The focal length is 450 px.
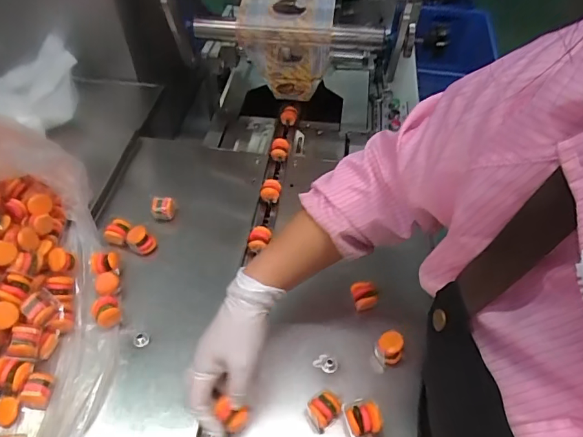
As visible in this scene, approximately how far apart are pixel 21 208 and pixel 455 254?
540mm

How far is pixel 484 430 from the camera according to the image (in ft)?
0.878

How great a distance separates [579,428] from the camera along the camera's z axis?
23.8 centimetres

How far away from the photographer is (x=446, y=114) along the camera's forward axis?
0.359 metres

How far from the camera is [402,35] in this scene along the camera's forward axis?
25.82 inches

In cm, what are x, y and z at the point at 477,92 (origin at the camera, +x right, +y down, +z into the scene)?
(13.5, -9.1, 32.4)

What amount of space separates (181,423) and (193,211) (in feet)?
1.809

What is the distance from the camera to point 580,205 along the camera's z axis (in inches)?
8.83

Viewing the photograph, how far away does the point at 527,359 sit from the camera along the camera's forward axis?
0.263 meters

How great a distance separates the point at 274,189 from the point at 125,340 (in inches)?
12.21

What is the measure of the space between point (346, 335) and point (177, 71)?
0.587 metres

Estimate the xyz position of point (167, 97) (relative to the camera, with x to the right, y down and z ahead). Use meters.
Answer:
(-0.267, -0.259, 0.965)

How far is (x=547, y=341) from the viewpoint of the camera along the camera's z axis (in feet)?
0.842

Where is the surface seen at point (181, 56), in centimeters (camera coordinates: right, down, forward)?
(-19.3, -28.5, 79.2)

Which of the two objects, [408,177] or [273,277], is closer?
[408,177]

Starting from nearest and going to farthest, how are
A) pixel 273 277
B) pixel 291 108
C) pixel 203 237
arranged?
pixel 273 277 < pixel 291 108 < pixel 203 237

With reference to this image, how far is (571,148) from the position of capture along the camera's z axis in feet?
0.759

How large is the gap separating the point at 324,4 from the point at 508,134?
49.6 cm

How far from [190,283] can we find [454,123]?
0.424 metres

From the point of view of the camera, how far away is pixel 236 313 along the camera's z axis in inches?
17.54

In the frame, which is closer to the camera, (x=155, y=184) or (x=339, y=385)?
(x=339, y=385)

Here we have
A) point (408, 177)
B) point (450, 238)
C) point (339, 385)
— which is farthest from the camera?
point (339, 385)

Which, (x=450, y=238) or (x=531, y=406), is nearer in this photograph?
(x=531, y=406)
